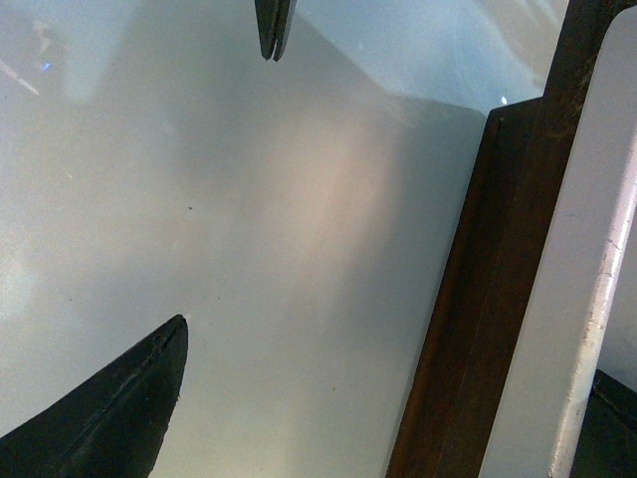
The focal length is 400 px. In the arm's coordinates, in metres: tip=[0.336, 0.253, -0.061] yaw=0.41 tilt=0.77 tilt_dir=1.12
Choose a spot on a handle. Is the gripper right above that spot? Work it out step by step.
Handle: pixel (587, 300)
Where the gripper would land: (191, 275)
Offset right in the image ≈ 0.028 m
Offset up in the image ≈ 0.012 m (as if seen from straight overhead; perspective puts the point's pixel below the landing spot)
Image right, in the arm's axes = (cos(yaw), sin(yaw)) = (cos(0.41), sin(0.41)) = (0.917, 0.399)
Image up, in the arm's axes = (-sin(yaw), cos(yaw)) = (-0.399, 0.917)
Move = offset right × image right + offset up × image up = 0.028 × (0.917, 0.399) + 0.012 × (-0.399, 0.917) = (0.021, 0.022) m
New position = tip + move = (0.336, 0.253) + (0.021, 0.022) = (0.357, 0.275) m
Length of the move = √(0.021² + 0.022²) = 0.030 m
Lined up (within 0.02 m)? 0.030 ≥ 0.02, so no
